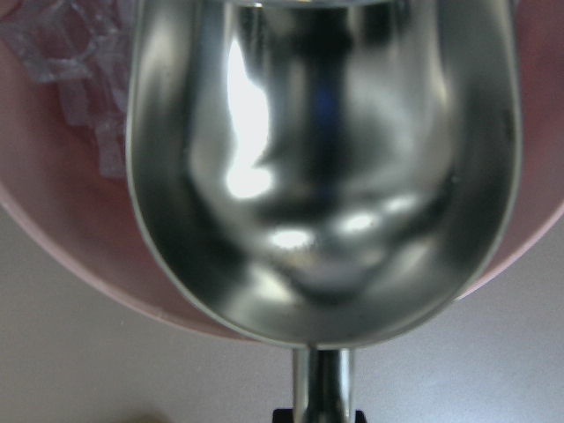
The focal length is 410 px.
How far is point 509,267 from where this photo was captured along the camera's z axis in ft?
0.87

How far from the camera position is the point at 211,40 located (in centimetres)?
14.8

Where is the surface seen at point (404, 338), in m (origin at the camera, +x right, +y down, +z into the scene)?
(0.080, 0.085, 0.270)

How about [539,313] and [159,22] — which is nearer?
[159,22]

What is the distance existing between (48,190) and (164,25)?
69 millimetres

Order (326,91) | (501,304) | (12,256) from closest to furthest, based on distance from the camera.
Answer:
(326,91) < (12,256) < (501,304)

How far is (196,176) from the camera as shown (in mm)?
148

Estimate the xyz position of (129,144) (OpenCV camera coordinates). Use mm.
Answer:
(-52, -23, 139)

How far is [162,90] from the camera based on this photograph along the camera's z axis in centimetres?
14.6

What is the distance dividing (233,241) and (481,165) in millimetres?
92

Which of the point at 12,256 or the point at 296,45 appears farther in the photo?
the point at 12,256

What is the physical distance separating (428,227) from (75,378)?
22.0 centimetres

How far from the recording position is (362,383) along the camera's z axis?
27.8 centimetres

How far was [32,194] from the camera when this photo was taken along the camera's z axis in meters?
0.12

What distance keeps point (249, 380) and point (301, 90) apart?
19.1 centimetres

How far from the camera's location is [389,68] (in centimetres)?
15.3

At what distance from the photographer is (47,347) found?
23.1 cm

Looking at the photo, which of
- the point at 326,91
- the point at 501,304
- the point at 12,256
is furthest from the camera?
the point at 501,304

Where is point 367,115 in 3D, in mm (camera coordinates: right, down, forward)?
(32, -36, 154)

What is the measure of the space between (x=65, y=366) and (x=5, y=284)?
6.0 centimetres

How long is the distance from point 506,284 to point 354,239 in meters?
0.18

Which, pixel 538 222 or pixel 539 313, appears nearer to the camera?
pixel 538 222

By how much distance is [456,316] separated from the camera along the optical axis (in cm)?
27.1
